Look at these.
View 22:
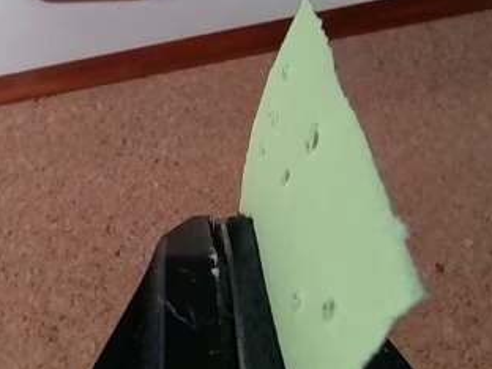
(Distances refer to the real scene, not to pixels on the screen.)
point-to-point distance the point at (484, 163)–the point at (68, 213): 0.150 meters
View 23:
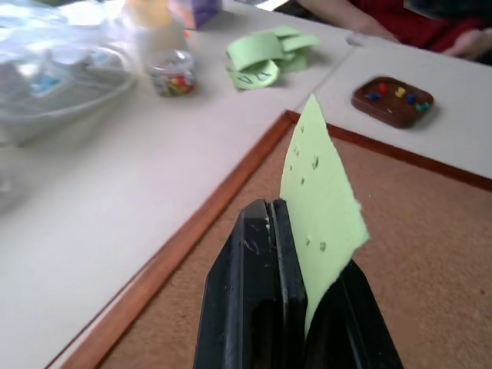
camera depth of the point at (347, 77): 0.416 meters
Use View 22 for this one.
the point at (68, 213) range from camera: 0.235 meters
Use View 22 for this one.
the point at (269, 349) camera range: 0.065 meters
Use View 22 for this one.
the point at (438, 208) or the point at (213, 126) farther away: The point at (213, 126)
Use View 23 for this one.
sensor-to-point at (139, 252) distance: 0.237 meters
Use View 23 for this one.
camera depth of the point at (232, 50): 0.440 meters
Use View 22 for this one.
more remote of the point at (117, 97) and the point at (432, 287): The point at (117, 97)
